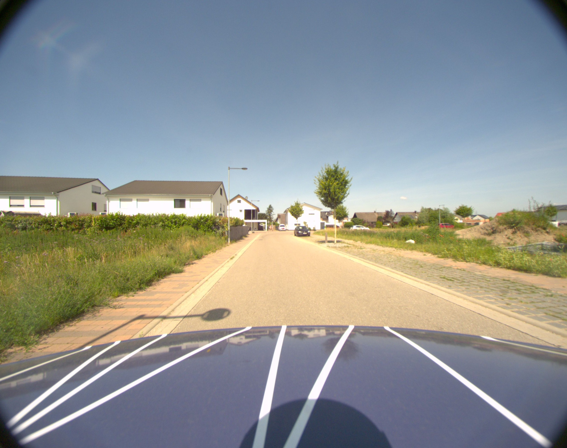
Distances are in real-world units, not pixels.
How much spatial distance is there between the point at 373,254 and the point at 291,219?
44.3 meters

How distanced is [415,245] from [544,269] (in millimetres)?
8122

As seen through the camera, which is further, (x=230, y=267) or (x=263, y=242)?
(x=263, y=242)

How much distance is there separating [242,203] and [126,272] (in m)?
49.6

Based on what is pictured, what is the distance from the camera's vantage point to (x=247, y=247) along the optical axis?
1539 centimetres

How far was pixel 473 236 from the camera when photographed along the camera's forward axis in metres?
12.3

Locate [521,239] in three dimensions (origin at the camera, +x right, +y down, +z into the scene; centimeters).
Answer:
(1247, 68, 1050)

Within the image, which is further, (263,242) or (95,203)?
(95,203)

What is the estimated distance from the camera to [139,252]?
8.66 metres

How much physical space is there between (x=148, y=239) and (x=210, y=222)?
537 cm

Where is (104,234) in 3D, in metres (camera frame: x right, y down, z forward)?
(-12.63, 0.58, 13.97)

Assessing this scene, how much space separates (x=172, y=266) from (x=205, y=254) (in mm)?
3631

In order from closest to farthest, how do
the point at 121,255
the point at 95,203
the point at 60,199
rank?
the point at 121,255, the point at 60,199, the point at 95,203

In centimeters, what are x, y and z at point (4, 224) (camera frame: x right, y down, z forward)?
(-2108, -11, 1498)

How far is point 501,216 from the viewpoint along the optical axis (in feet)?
37.7

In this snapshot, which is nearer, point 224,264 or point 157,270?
point 157,270

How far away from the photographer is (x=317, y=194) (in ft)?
46.3

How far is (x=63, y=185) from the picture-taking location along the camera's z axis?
2841 centimetres

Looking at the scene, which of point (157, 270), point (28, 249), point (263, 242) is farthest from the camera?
point (263, 242)

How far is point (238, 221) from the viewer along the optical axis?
20.7 meters

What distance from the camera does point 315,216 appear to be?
54.6m

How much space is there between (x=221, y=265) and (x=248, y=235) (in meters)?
20.8

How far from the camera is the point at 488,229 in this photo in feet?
38.9
